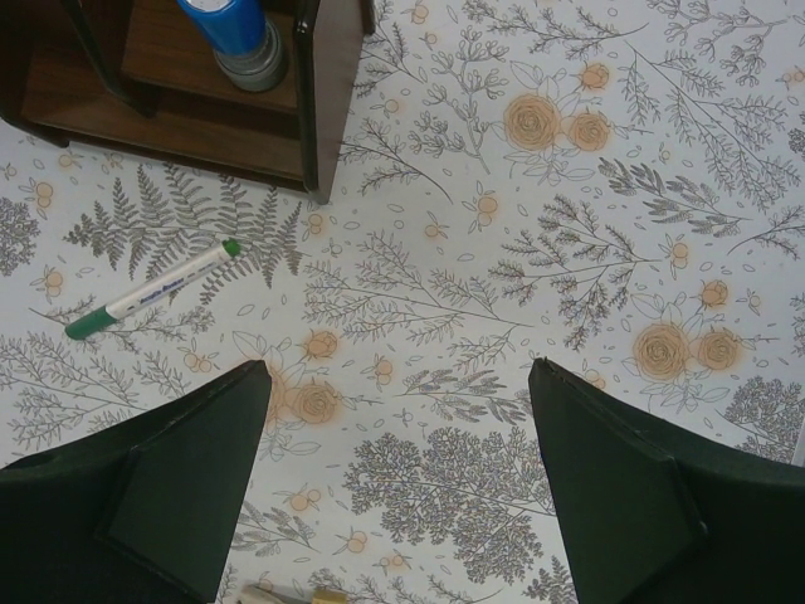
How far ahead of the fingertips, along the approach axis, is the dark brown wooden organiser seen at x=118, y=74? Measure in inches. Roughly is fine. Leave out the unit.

6

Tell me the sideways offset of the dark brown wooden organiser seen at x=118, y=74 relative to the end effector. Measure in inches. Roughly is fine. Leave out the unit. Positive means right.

-6

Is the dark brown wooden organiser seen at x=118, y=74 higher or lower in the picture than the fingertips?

higher

